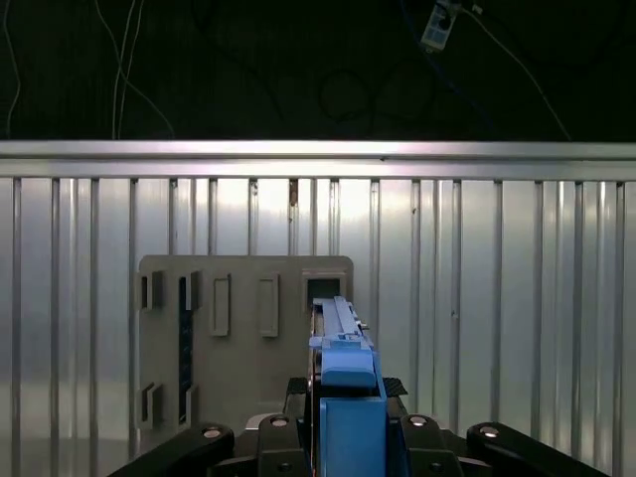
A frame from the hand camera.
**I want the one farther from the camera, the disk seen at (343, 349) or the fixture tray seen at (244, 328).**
the fixture tray

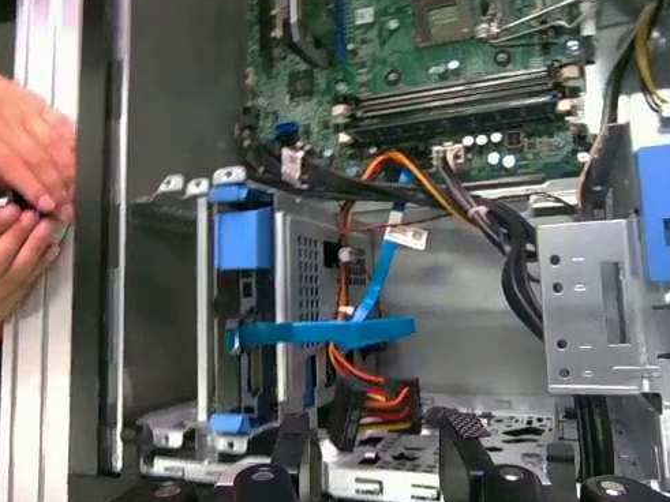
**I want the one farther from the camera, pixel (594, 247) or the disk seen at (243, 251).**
the disk seen at (243, 251)

